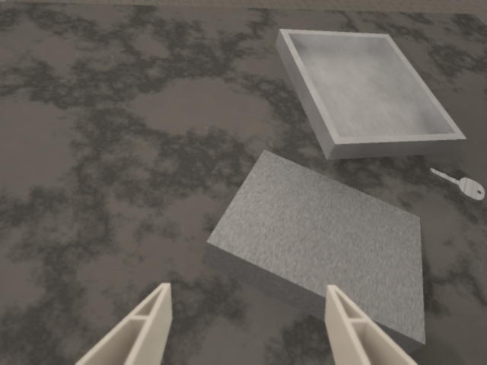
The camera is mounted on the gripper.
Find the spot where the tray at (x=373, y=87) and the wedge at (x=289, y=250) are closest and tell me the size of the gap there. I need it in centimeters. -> 1.9 centimetres.
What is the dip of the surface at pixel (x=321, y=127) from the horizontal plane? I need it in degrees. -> 89°.
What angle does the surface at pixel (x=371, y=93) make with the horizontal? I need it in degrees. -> 0°.
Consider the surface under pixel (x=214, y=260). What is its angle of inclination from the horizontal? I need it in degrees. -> 90°.
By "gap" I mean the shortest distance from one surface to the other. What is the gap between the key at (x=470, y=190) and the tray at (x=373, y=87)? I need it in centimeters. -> 1.8 centimetres.
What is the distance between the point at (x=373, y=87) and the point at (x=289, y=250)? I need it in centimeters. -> 24.4 centimetres.
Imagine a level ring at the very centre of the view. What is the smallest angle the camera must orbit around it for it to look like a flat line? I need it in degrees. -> 50°.
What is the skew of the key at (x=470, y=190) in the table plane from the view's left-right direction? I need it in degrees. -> 28°.
